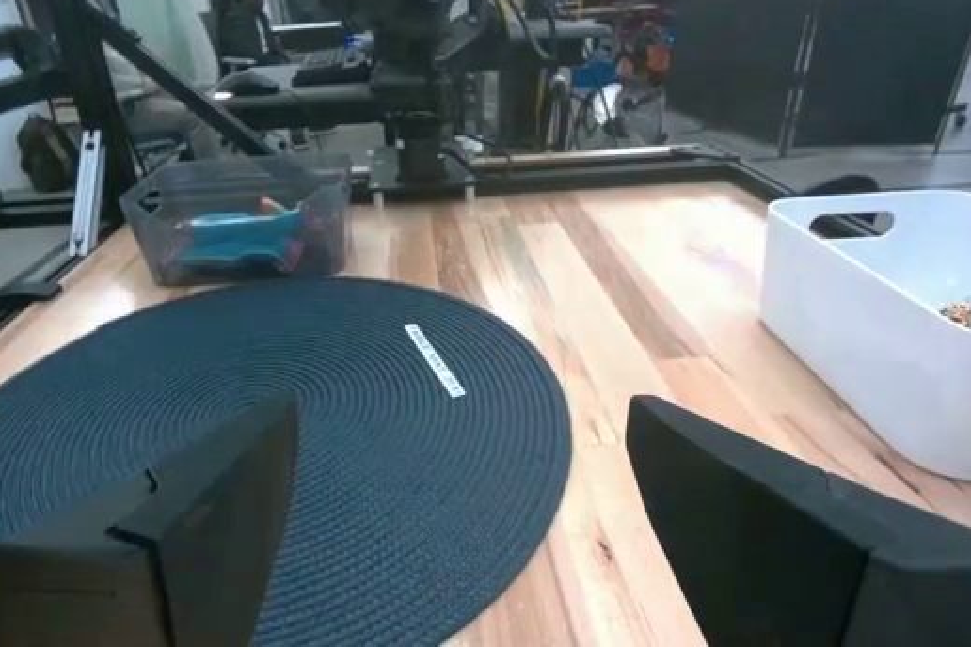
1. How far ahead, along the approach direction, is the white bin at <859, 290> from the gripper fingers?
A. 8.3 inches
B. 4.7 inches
A. 8.3 inches
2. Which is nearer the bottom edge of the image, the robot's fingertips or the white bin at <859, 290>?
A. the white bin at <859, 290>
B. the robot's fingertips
B. the robot's fingertips
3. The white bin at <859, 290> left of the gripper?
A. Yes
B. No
B. No
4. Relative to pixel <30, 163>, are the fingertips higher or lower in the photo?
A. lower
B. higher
A. lower
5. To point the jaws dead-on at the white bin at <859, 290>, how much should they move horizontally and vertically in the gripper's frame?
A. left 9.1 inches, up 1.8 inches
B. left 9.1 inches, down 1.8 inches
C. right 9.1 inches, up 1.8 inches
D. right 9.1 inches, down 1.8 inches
D. right 9.1 inches, down 1.8 inches
